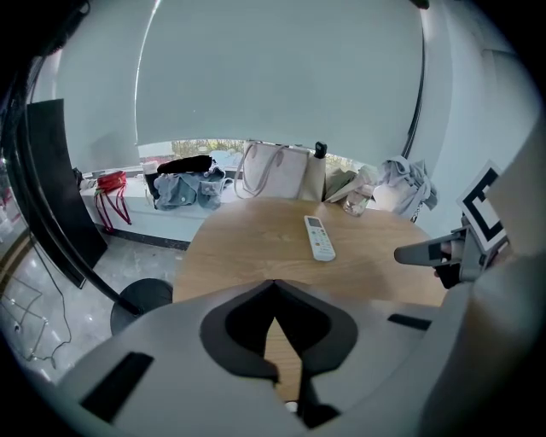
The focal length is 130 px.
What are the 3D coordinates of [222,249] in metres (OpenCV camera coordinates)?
(-0.099, 0.065, 0.244)

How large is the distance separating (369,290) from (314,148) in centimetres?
68.1

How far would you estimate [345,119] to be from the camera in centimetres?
53.7

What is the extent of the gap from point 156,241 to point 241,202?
71.9cm

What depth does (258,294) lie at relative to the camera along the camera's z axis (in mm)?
82

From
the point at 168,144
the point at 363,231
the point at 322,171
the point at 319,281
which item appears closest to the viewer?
the point at 319,281

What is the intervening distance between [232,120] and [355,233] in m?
0.69

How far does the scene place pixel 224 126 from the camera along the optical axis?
1.713ft

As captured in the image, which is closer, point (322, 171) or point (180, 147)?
point (322, 171)

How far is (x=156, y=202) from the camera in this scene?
449mm

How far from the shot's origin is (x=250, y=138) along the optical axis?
22.52 inches

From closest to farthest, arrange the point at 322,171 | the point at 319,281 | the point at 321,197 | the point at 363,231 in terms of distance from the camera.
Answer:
the point at 319,281 < the point at 363,231 < the point at 322,171 < the point at 321,197

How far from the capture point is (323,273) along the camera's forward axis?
8.88 inches

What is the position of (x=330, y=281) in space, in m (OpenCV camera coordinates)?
(0.109, 0.119, 0.212)

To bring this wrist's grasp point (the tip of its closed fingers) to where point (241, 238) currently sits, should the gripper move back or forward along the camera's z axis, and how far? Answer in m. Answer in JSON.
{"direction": "forward", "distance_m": 0.168}

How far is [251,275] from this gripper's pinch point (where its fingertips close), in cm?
11.6

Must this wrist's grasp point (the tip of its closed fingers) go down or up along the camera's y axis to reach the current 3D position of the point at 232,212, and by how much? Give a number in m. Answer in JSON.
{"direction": "up", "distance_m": 0.069}

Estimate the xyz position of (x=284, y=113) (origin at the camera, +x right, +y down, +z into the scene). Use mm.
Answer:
(61, -499, 520)

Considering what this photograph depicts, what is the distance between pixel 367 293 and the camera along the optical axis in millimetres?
190

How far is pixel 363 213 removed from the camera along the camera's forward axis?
1.543 feet

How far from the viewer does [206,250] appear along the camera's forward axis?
23.6 cm

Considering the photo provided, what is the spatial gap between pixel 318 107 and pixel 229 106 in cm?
43.5

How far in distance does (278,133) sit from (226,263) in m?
0.62

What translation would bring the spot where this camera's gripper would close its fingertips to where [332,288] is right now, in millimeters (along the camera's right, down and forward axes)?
(99, 74, 89)

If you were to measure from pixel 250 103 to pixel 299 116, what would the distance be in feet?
0.79

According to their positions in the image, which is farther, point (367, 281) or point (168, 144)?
point (168, 144)

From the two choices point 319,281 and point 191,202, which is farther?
point 191,202
